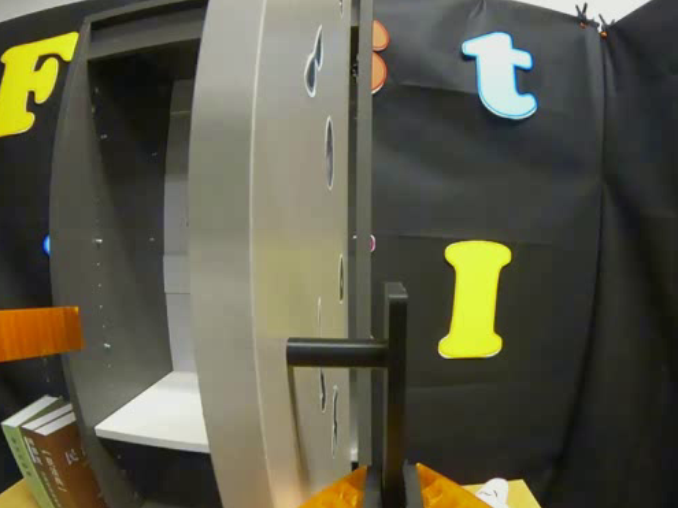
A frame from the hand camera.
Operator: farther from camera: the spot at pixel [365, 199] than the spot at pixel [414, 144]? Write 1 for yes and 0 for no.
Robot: 0
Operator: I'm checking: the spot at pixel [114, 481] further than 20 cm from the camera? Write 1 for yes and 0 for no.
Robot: 1
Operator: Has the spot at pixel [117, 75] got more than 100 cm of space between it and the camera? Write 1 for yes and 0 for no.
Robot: 0
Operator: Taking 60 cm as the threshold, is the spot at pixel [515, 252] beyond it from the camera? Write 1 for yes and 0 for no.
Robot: 1
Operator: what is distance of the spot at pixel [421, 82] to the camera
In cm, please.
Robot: 94.8 cm
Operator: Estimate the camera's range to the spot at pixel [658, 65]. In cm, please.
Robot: 74.1 cm
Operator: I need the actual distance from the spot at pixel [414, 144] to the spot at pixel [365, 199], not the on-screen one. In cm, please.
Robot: 56.9 cm
